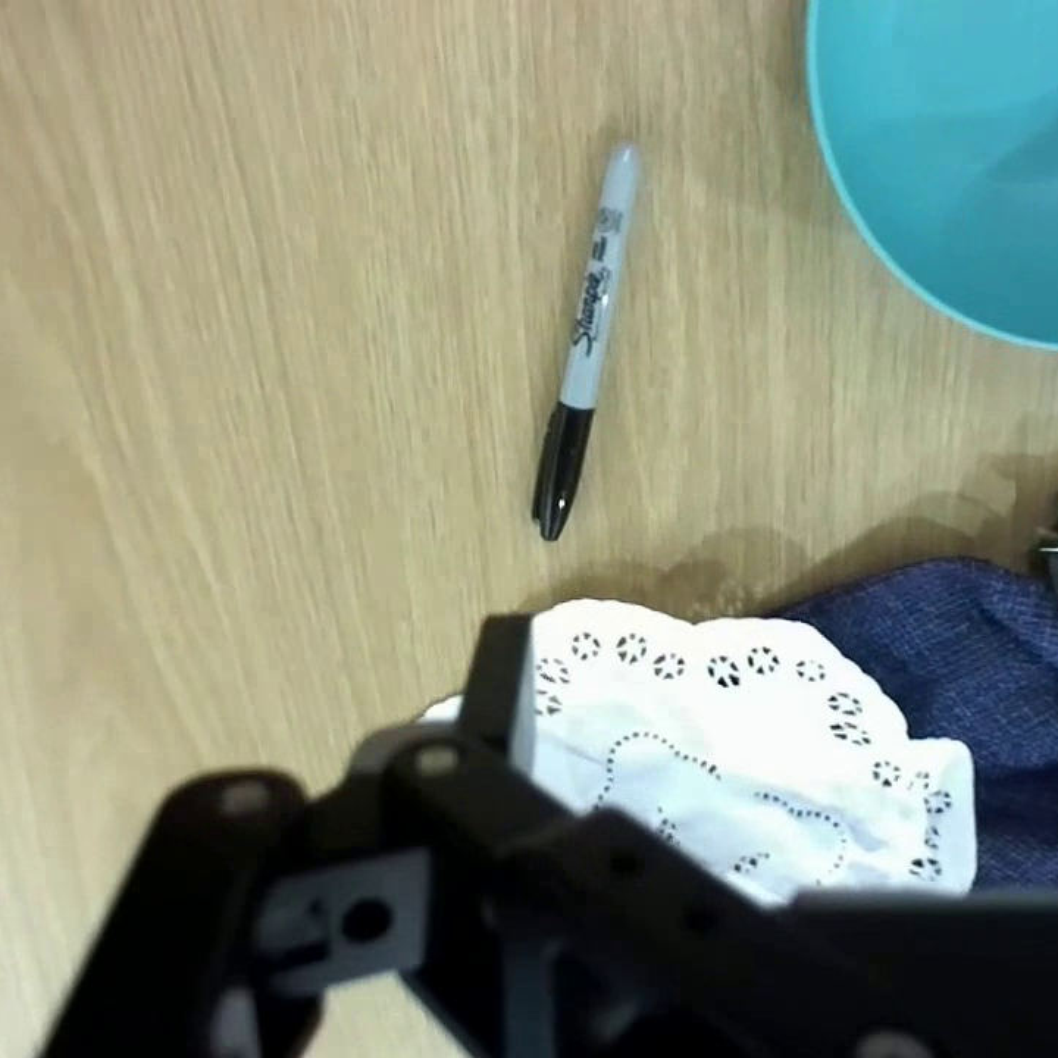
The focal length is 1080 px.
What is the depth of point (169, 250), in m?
0.346
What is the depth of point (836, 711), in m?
0.406
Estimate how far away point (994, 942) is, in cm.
9.1
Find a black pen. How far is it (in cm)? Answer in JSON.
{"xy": [567, 431], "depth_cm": 36.8}
